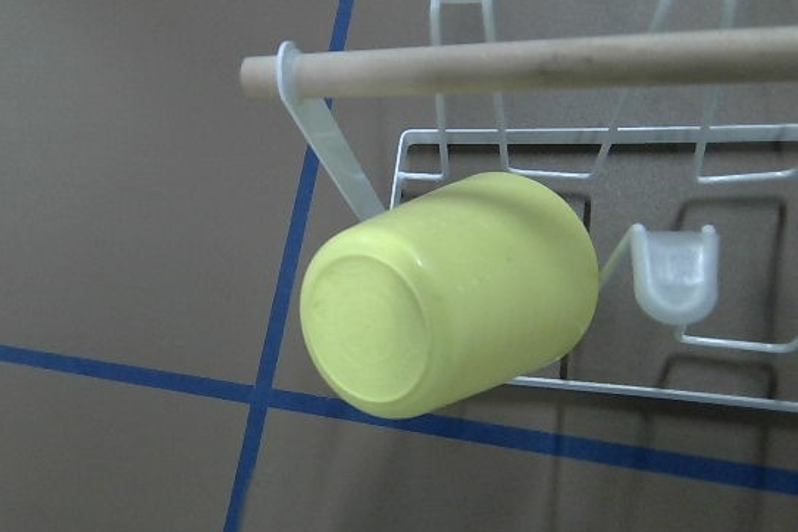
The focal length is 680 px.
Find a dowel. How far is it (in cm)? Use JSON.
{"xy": [757, 52], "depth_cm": 16.4}
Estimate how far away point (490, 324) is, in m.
0.188
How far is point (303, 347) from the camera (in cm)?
36.3
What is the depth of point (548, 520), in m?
0.304
